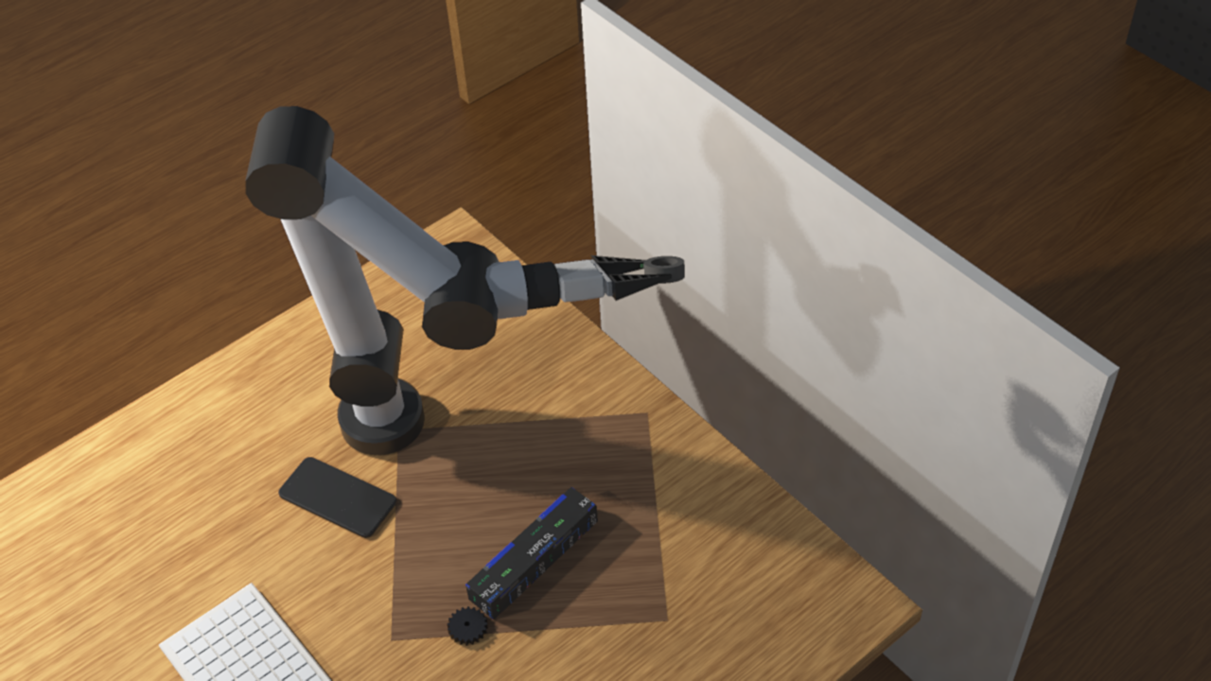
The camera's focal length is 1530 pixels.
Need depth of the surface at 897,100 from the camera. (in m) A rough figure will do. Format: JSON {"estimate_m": 3.5}
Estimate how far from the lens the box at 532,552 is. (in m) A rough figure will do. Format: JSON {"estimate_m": 1.9}
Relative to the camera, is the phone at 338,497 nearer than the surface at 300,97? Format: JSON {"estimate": true}
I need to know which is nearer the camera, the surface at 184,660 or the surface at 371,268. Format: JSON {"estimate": "surface at 184,660"}
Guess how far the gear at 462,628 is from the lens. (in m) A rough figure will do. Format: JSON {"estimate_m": 1.8}
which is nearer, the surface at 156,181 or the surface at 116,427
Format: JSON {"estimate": "surface at 116,427"}
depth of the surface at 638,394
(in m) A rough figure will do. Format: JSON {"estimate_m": 2.1}
